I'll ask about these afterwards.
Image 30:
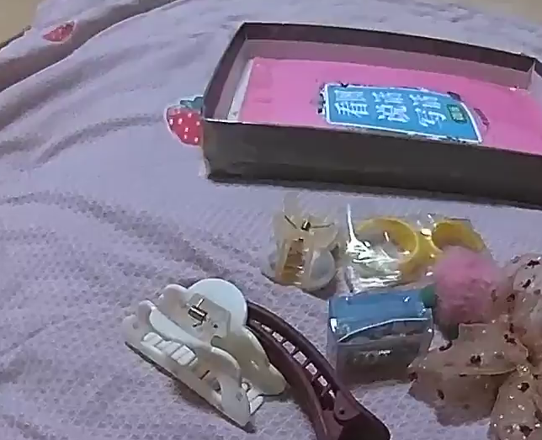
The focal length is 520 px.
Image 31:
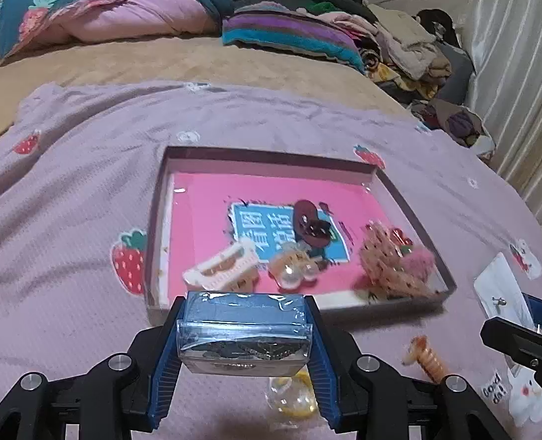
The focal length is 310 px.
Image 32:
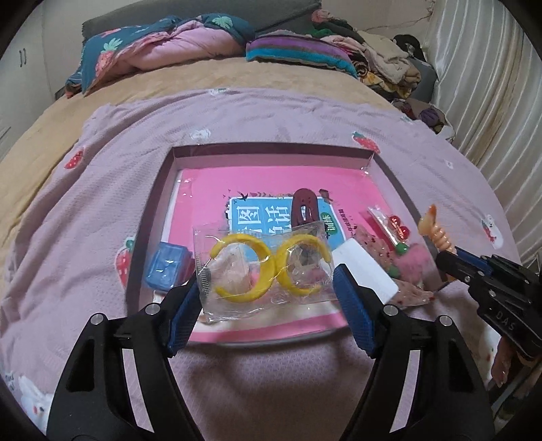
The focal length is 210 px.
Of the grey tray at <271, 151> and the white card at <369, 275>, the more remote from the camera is the grey tray.
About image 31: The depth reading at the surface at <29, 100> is 16.8 inches.
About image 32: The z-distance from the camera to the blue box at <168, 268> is 6.1 inches.
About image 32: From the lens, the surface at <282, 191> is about 10.2 inches away.
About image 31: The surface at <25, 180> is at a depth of 11.2 inches.
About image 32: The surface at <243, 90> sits 17.9 inches from the camera.
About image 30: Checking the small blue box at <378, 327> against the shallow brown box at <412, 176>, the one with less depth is the small blue box.
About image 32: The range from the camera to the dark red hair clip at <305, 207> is 9.5 inches.
